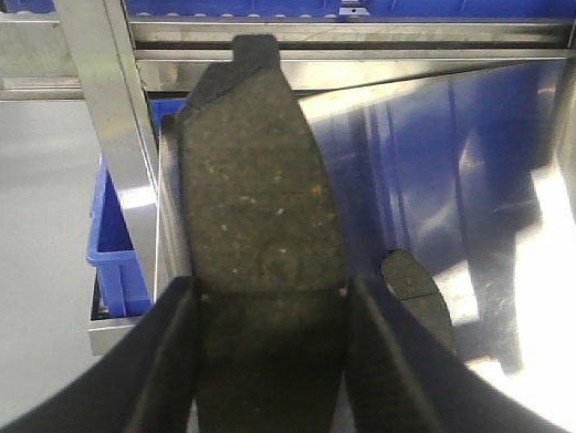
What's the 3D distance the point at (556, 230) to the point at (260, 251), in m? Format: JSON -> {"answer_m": 0.427}
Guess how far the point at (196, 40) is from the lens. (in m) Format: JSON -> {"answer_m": 0.645}
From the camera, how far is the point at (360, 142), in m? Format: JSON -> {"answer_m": 0.581}
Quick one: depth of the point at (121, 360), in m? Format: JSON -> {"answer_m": 0.082}
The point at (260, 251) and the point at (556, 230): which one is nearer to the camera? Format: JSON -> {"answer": "point at (260, 251)"}
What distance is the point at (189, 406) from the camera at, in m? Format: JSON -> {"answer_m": 0.110}
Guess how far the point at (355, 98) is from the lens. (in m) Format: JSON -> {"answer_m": 0.650}
